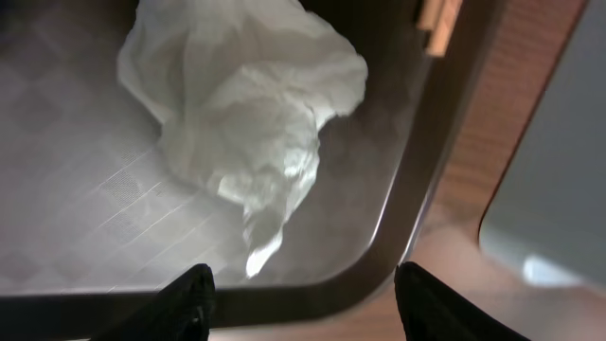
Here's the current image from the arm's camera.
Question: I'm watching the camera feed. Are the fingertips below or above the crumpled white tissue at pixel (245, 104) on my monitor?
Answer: Below

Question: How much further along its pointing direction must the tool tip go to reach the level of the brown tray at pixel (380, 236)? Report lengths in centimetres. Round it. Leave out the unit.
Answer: 6

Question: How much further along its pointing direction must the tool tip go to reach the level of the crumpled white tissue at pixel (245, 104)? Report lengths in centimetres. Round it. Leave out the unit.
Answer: 2

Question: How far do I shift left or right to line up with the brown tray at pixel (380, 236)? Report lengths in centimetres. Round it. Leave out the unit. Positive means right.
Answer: 4

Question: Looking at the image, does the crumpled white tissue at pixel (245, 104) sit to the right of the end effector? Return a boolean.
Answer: False

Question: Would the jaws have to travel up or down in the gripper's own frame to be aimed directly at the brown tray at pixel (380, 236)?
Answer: down

